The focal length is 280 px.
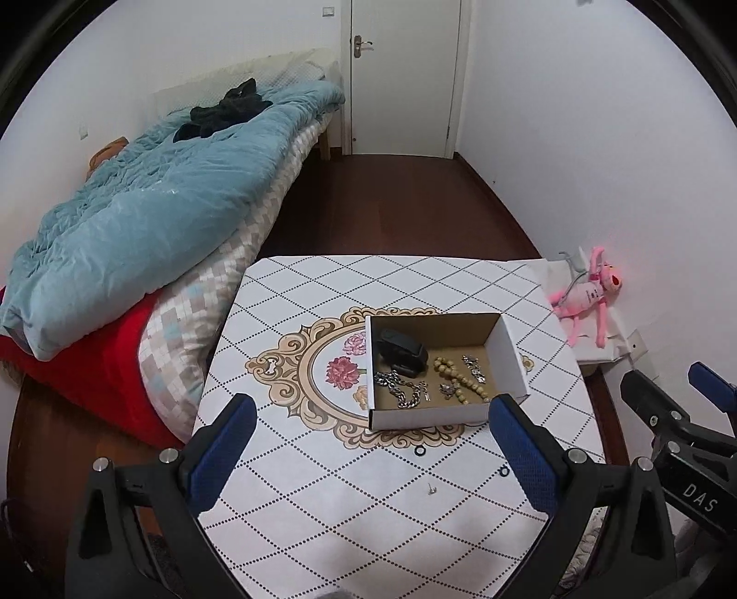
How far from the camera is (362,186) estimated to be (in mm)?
1673

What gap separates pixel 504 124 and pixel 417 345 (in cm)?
161.3

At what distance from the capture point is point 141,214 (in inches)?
13.72

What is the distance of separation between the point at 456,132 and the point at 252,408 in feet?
8.203

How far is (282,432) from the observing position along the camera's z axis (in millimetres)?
311

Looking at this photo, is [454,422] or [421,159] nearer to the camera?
[454,422]

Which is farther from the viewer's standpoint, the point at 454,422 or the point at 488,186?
the point at 488,186

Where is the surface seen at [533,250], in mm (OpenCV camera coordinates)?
(799, -305, 1204)

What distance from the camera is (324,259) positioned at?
0.514 m

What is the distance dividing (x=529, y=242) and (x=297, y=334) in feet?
4.199

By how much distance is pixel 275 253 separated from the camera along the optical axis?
1.227 metres

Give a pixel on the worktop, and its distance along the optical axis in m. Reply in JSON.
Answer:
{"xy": [323, 295], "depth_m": 0.456}

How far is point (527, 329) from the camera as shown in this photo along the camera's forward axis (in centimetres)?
41.8

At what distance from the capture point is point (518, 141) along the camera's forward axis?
3.763 feet

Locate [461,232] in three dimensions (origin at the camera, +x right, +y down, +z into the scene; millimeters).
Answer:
(470, -415, 1374)

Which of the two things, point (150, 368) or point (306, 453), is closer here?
point (306, 453)

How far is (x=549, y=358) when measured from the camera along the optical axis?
0.381 metres

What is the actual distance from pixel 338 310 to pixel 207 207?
0.322 metres
